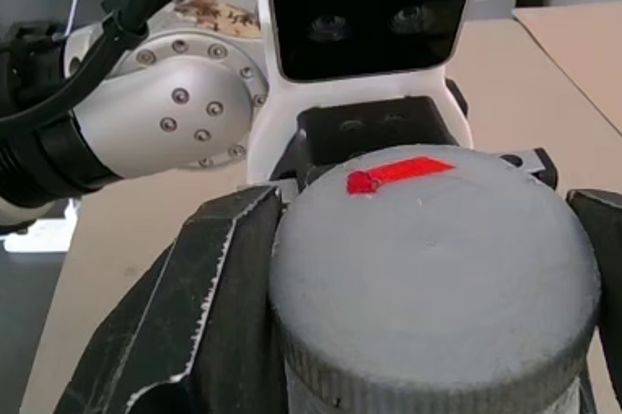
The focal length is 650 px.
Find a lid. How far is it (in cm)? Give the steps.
Position in the image: (432, 266)
Opposite edges: (271, 290), (598, 290)
Span in the image = 598 - 271 = 327 px
Real span ≈ 4.3 cm
Depth = focal length × real span / span in the image = 650 × 4.3 / 327 = 8.5 cm
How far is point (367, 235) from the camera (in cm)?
9.2
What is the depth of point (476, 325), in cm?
8.0
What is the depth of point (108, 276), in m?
0.381
